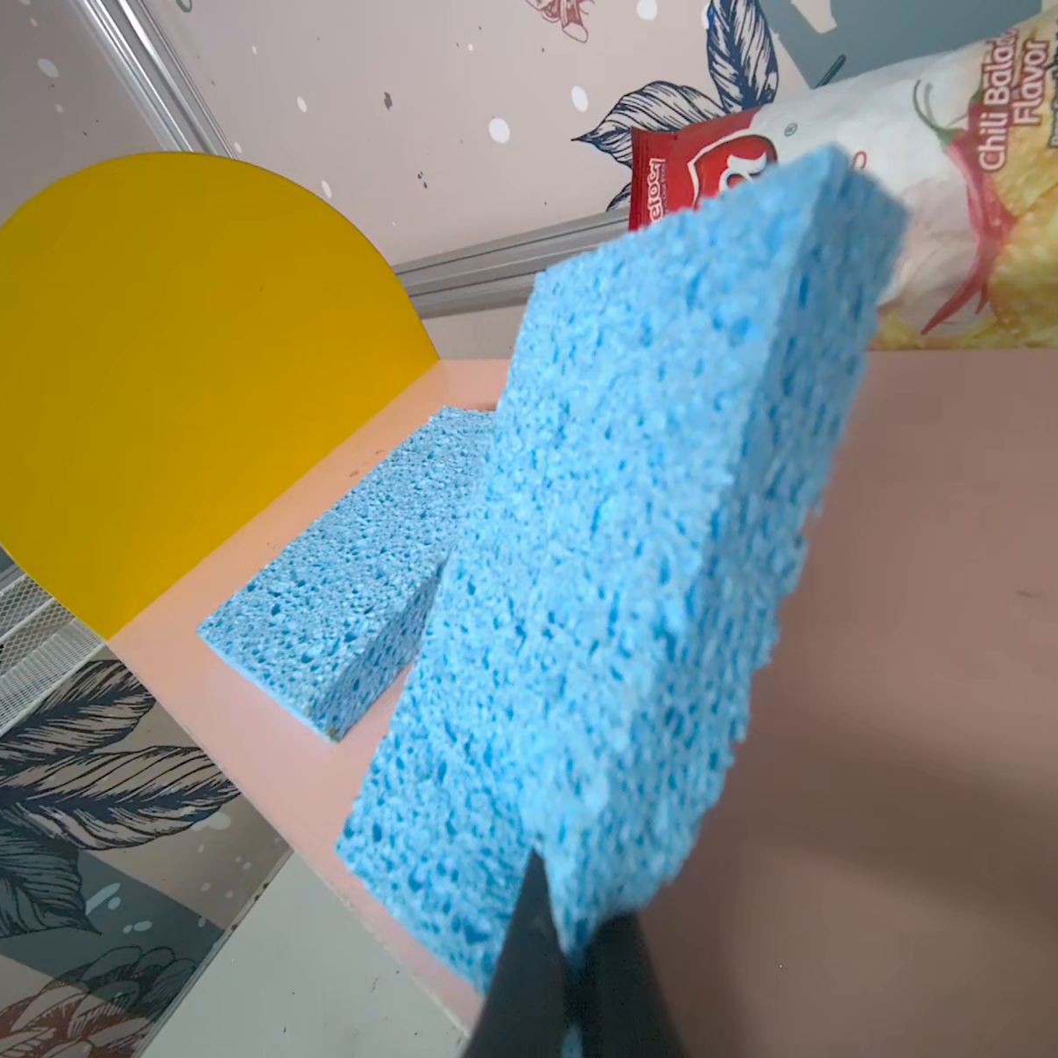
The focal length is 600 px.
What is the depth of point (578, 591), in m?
0.081
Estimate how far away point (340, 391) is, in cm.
29.7
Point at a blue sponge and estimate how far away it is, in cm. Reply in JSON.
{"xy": [620, 575], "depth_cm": 7.5}
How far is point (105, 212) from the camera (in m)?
0.220
